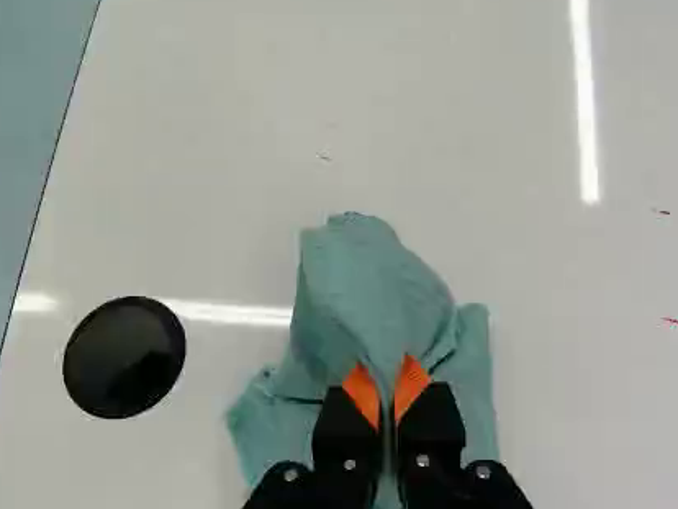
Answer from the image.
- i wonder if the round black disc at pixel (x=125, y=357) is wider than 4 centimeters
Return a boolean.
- True
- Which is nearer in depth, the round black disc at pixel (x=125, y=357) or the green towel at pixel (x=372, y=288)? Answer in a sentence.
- The green towel is closer.
